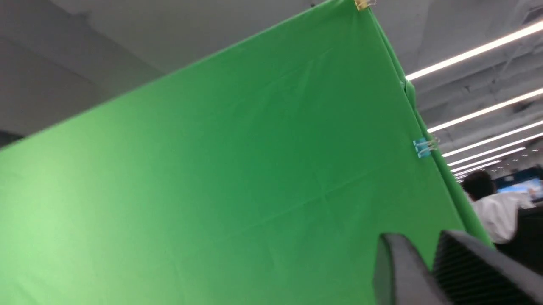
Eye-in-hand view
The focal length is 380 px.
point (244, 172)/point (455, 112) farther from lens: point (455, 112)
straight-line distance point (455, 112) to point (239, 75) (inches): 154.0
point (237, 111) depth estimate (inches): 29.0
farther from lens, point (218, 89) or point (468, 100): point (468, 100)
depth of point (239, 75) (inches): 29.2
